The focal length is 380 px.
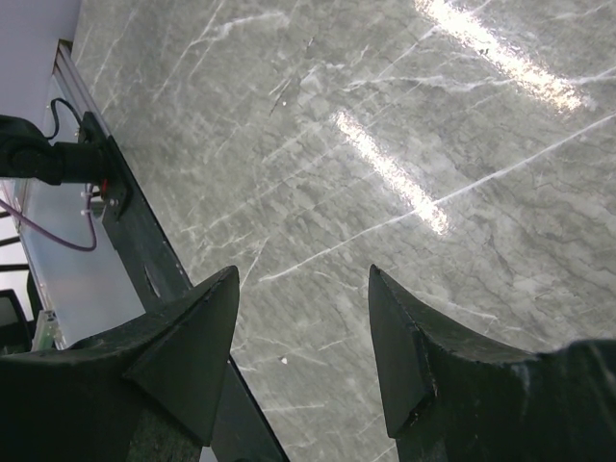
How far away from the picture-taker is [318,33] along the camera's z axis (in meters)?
0.31

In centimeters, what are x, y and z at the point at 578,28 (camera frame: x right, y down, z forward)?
(14.1, -10.8, 20.1)

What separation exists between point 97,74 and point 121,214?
0.782ft

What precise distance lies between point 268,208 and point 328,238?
0.08 metres

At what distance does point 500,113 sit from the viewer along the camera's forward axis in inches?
9.04

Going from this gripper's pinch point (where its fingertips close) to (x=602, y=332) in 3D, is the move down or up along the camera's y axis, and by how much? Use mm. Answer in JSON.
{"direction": "down", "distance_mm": 38}

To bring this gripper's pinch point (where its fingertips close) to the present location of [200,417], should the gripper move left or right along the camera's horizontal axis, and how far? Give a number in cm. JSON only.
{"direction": "left", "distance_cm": 2.6}

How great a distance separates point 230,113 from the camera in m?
0.40

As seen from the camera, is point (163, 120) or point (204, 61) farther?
point (163, 120)

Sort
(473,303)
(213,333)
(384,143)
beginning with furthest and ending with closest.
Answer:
(384,143) > (473,303) > (213,333)

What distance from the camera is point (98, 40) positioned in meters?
0.59

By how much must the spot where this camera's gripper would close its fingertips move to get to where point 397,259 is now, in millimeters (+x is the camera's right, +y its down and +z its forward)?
(66, 4, 133)

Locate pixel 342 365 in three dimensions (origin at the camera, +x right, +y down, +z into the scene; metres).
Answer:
(0.023, 0.117, 0.325)

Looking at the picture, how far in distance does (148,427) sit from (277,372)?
32.5cm

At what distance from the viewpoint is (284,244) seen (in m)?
0.36

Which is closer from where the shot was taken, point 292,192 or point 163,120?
point 292,192

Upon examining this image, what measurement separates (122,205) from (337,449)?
1.458 ft

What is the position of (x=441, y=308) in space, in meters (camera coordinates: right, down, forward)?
(0.088, 0.055, 0.263)

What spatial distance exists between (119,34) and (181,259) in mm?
348

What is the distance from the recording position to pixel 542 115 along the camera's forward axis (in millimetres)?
215

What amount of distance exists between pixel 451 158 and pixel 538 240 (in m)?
0.07

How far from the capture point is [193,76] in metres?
0.43

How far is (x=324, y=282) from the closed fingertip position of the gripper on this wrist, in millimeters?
183

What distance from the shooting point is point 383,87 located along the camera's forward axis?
0.915 feet

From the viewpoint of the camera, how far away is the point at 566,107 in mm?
207

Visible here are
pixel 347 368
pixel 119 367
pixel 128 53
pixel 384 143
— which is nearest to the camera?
pixel 119 367

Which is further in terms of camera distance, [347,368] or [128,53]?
[128,53]
